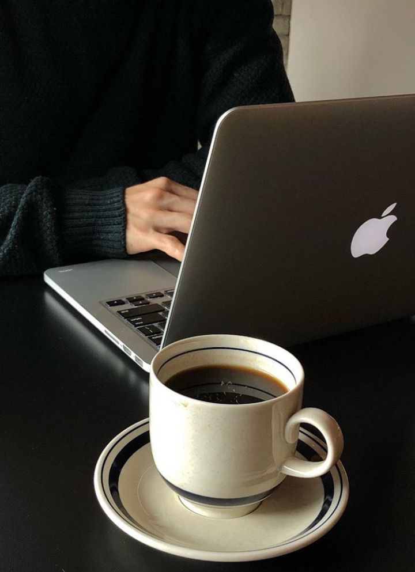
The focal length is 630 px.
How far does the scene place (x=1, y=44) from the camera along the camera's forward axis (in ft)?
3.87

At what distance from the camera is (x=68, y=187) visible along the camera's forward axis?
1.03 m

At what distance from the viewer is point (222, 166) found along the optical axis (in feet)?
1.59

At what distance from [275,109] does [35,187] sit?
20.3 inches

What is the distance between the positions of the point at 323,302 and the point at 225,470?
30cm

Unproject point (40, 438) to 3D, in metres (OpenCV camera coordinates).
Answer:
(-0.13, 0.12, 0.51)

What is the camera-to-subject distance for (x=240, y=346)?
17.7 inches

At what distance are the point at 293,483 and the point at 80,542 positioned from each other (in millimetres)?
149

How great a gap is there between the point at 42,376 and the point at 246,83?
0.88 meters

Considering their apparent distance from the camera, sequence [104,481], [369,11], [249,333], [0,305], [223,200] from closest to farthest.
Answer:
[104,481] → [223,200] → [249,333] → [0,305] → [369,11]

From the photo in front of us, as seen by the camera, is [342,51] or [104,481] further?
[342,51]

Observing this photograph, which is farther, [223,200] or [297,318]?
[297,318]

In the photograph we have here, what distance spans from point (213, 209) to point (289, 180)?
7cm

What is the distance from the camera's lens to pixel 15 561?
380 mm

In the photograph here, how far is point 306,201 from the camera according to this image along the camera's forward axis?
54 centimetres

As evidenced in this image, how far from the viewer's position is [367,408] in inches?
22.4

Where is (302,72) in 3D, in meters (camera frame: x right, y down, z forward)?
(0.41, -0.92, 2.71)

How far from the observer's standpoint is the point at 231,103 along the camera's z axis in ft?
4.29

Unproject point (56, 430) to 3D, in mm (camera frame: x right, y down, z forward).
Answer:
(-124, 119, 518)

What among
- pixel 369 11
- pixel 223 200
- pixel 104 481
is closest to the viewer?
pixel 104 481

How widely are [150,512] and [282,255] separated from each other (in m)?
0.26

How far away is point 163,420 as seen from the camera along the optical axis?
40 centimetres

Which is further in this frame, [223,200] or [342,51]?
[342,51]
